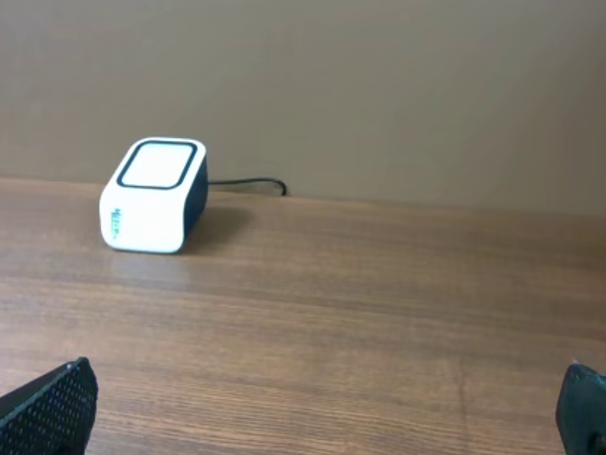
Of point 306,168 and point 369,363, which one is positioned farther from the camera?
point 306,168

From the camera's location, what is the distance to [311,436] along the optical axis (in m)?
0.309

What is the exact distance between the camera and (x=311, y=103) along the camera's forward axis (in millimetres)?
586

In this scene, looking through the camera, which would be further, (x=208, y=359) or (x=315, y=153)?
(x=315, y=153)

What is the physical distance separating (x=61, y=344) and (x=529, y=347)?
371 millimetres

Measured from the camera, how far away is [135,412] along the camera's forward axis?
328 mm

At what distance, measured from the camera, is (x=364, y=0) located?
52.3cm

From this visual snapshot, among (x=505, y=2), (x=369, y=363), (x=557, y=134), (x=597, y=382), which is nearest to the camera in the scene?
(x=597, y=382)

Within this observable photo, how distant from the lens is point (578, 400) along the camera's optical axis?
86mm

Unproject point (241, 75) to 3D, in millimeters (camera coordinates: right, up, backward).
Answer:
(-74, 185, -583)

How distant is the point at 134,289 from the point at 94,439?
0.165 meters

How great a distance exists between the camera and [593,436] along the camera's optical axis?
0.081m

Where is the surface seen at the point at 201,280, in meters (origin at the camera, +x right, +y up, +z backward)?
(-0.096, -0.050, -0.466)

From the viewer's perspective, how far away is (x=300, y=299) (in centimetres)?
43.9

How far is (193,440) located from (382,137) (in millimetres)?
411

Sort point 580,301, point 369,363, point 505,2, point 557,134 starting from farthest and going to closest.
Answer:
point 557,134, point 505,2, point 580,301, point 369,363

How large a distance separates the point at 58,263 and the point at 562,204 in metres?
0.588

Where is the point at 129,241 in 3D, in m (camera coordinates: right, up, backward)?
(-0.178, -0.014, -0.506)

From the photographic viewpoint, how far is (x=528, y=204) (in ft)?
1.984

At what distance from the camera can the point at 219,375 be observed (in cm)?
35.7

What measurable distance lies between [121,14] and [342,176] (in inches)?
13.00

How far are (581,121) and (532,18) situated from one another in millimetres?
136

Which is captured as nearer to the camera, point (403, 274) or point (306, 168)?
point (403, 274)
